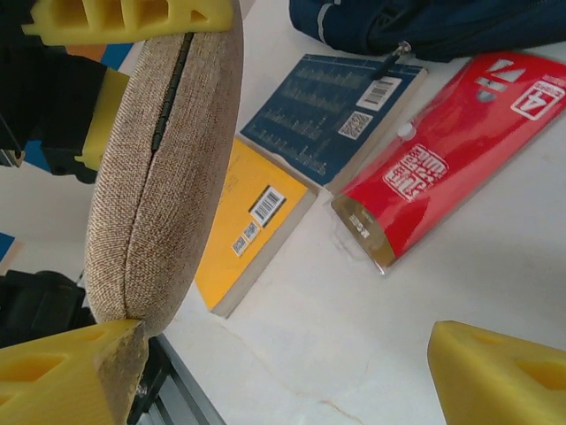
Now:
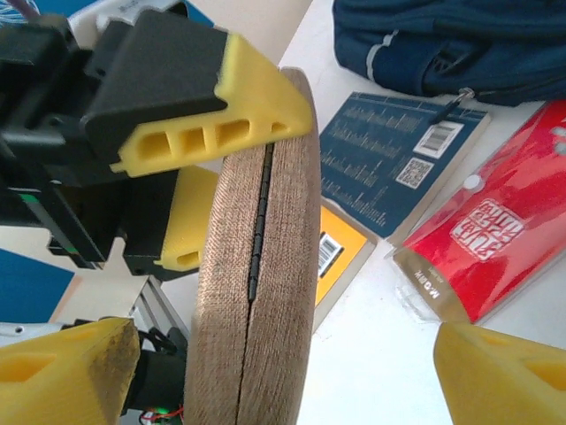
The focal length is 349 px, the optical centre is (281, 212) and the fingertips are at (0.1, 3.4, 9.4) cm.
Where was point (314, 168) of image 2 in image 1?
[230, 61]
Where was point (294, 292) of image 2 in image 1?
[195, 150]
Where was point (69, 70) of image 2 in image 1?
out of view
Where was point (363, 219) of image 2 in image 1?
[306, 170]
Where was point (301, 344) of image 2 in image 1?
[196, 191]
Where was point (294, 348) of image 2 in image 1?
[189, 191]
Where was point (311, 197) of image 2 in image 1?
[222, 82]
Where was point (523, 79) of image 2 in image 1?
[453, 30]
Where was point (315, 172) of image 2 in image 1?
[230, 64]
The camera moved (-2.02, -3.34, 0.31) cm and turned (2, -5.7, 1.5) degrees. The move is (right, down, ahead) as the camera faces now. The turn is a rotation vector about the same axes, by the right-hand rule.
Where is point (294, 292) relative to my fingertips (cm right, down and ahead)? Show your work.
Same point in image 1: (195, 150)
Lens distortion: small
Without the rotation = (195, 150) rotated by (-2, 5.7, -1.5) degrees = (230, 165)
Shift in y = 165 − 292 = -127 px
Pixels from centre = 165 − 212 = -47 px
Depth = (focal length × move down − pixels from centre × move ahead) / shift = (349 × (-3.34) − (-47) × 0.31) / (-127) = (-1165.66 − (-14.57)) / (-127) = -1151.09 / (-127) = 9.1 cm
Right of the camera = (x − centre x) × depth / focal length = (294 − 281) × 9.1 / 349 = 0.3 cm
Down from the camera = (y − centre y) × depth / focal length = (292 − 212) × 9.1 / 349 = 2.1 cm
From the fingertips = (right, down, depth) − fingertips = (0.3, 2.1, 9.1) − (0.1, 3.4, 9.4) = (0.2, -1.3, -0.3) cm
Would the fingertips close on that exact spot? maybe
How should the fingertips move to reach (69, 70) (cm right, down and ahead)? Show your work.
Same point in image 1: out of view, so can't triangulate
Depth by eye ≈ 10.4 cm
Right of the camera = (x − centre x) × depth / focal length = (69 − 281) × 10.4 / 349 = -6.3 cm
Down from the camera = (y − centre y) × depth / focal length = (70 − 212) × 10.4 / 349 = -4.2 cm
From the fingertips = (right, down, depth) − fingertips = (-6.3, -4.2, 10.4) − (0.1, 3.4, 9.4) = (-6.4, -7.6, 1.0) cm
Would the fingertips close on that exact spot? no
